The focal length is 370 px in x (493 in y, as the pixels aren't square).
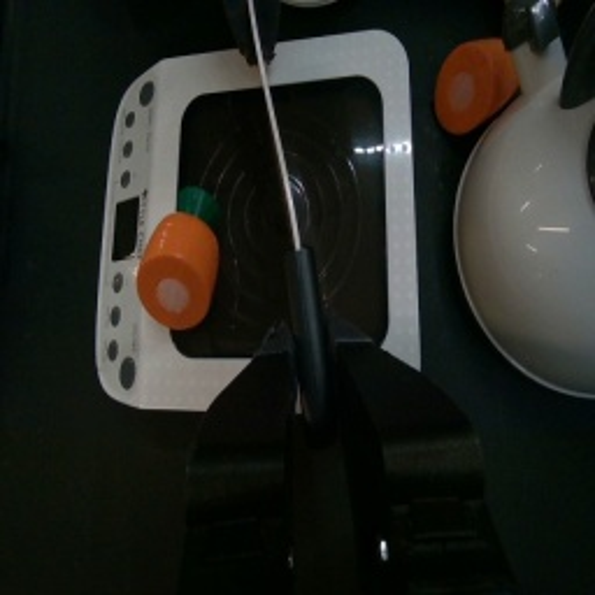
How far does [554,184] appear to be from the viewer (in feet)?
0.462

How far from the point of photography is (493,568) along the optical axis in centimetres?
6.3

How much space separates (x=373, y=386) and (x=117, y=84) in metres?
0.262

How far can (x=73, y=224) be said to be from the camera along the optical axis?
25.1 cm

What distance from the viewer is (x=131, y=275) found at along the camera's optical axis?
0.214m

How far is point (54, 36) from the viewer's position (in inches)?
10.92

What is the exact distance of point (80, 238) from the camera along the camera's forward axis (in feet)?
0.816

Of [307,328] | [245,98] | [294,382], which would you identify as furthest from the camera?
[245,98]

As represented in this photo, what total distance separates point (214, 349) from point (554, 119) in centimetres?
17.3

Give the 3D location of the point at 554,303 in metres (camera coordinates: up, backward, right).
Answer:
(0.001, -0.146, 0.103)

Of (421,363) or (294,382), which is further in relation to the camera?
(421,363)

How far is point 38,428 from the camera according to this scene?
0.768 ft

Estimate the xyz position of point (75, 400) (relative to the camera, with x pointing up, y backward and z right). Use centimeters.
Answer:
(-4.6, -23.2, -14.2)

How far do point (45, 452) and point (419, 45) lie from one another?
0.303m

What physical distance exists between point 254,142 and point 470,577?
190mm

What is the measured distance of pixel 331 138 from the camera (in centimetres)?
19.7

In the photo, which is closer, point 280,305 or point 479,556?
point 479,556
